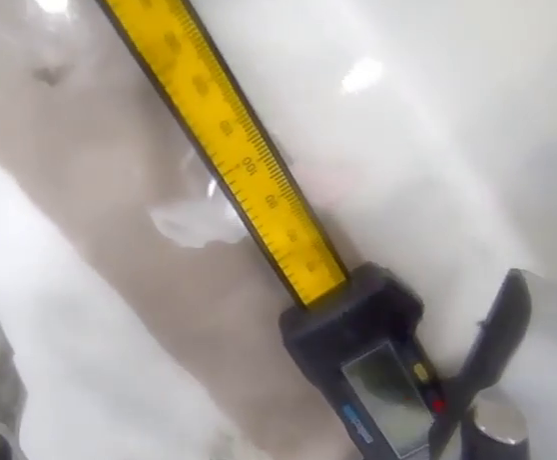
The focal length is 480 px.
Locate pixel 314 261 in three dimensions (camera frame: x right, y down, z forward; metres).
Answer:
(0.009, 0.008, 0.123)

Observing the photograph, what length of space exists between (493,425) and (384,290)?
4.7 centimetres

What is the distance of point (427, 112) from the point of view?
12.4 cm

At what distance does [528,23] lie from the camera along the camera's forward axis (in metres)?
0.12

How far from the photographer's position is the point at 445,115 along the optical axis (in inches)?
4.91

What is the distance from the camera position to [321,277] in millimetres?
124

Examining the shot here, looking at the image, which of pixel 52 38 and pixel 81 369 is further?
pixel 81 369

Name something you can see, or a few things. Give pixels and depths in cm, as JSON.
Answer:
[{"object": "caliper", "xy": [188, 83], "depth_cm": 10.7}]

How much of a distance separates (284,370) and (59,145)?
8.7 centimetres

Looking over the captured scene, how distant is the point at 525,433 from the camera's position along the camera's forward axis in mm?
78

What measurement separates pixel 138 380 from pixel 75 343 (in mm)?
22

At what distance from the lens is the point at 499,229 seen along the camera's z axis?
136 millimetres

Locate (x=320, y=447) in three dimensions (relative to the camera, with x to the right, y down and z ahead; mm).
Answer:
(14, 71, 152)

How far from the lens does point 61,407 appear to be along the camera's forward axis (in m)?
0.14

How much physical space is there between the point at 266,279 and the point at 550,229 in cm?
8.1

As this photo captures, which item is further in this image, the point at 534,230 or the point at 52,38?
the point at 534,230

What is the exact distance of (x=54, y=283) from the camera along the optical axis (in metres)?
0.13
